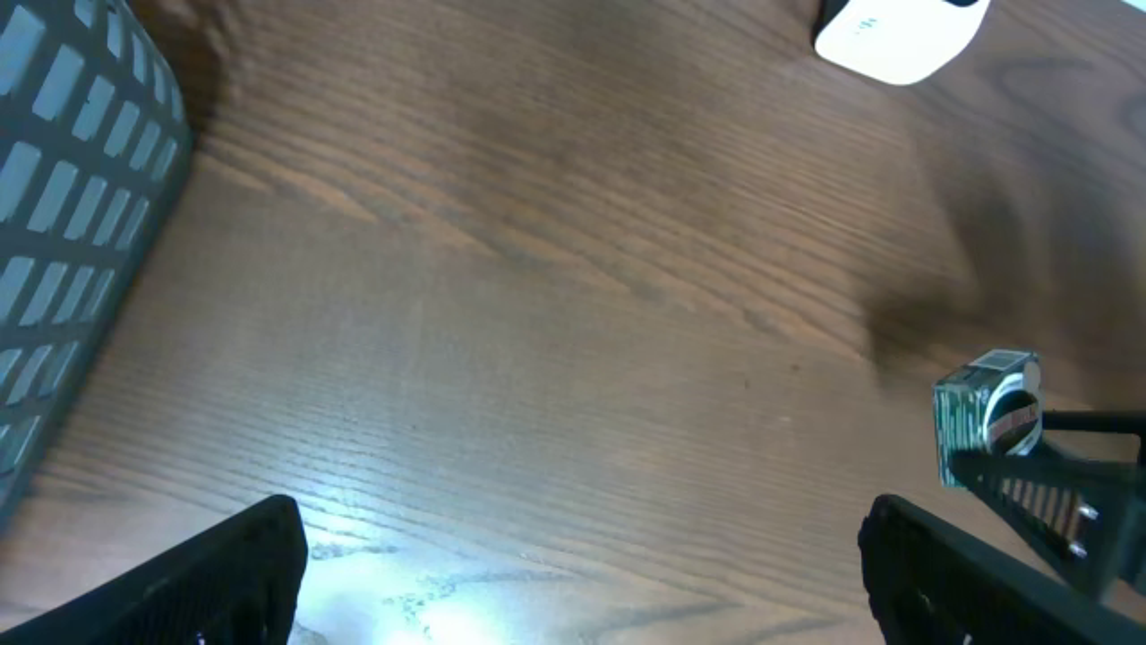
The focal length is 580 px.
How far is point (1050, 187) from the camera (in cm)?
45.5
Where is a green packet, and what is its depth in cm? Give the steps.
Location: (989, 395)
Opposite edges: (934, 421), (1041, 413)
Apparent size = sqrt((1041 - 934)^2 + (421 - 413)^2) = 107 px
Physical size ≈ 5.9 cm
Depth = focal length * physical size / apparent size = 580 * 5.9 / 107 = 32.0 cm
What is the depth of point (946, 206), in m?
0.43
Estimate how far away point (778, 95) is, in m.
0.40
